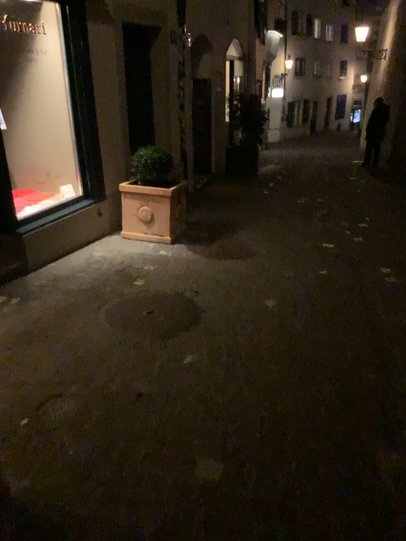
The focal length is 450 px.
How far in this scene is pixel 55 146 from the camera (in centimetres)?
465

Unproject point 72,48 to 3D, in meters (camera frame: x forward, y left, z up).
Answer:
(4.09, 1.18, 1.96)

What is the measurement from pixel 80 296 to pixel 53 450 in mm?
1549

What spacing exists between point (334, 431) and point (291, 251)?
2.50 metres

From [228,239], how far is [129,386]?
104 inches

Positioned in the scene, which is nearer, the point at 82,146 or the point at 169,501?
the point at 169,501

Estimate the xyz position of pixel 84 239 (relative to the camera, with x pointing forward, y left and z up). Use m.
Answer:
(4.45, 1.16, 0.25)

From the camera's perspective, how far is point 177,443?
1.91m

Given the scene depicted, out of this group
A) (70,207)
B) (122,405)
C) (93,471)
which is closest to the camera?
(93,471)

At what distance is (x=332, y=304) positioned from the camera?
3.25 meters

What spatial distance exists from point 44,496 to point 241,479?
731mm

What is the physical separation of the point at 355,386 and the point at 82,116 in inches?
135

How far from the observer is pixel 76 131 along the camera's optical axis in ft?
14.2

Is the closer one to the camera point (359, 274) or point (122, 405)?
point (122, 405)

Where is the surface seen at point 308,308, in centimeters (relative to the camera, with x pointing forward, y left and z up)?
(317, -75, -31)

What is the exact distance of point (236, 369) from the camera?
97.0 inches

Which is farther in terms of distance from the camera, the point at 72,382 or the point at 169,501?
the point at 72,382

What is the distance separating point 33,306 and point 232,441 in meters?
1.82

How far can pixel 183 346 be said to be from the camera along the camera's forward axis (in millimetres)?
2689

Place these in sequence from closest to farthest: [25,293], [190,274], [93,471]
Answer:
[93,471] → [25,293] → [190,274]

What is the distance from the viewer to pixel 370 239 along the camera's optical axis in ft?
15.7

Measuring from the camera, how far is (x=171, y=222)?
15.3 ft

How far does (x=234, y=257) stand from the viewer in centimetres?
415
